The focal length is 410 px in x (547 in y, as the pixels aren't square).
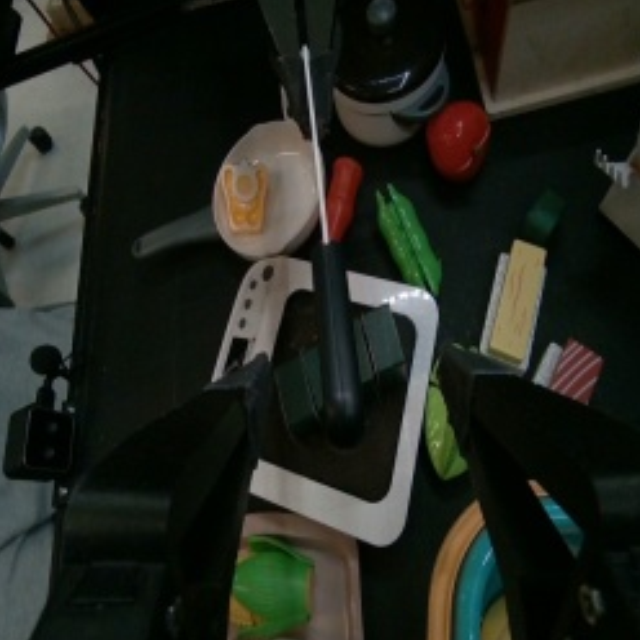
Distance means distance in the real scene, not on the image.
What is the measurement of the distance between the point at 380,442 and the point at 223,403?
0.712ft

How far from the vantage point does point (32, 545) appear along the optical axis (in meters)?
0.527

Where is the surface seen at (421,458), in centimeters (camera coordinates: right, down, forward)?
(8.2, 8.3, 32.6)

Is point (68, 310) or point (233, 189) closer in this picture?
point (233, 189)

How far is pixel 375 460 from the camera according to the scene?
11.89 inches

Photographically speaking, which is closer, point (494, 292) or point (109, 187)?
point (494, 292)

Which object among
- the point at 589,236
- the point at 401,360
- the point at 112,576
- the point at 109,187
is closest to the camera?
the point at 112,576

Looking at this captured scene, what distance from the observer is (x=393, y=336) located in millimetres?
291

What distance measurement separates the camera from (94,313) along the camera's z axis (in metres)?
0.439

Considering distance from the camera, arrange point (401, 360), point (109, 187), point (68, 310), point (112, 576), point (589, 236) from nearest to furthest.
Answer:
point (112, 576) < point (401, 360) < point (589, 236) < point (109, 187) < point (68, 310)

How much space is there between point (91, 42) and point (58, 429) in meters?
0.436

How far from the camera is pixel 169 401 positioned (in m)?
0.389

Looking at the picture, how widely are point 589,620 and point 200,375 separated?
35.8 centimetres

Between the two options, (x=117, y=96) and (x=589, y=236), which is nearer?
(x=589, y=236)

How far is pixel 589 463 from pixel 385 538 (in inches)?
9.01

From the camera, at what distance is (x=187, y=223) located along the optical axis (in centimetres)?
42.1

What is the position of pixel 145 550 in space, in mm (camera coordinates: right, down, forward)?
(-31, 31, 71)

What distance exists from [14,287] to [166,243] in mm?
1563

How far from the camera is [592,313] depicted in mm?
331

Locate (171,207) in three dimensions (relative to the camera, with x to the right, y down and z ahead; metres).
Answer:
(-0.170, -0.096, 0.464)

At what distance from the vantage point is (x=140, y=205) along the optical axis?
475mm

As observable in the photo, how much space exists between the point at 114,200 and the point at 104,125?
0.343 ft

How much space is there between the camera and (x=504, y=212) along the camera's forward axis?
0.375 meters
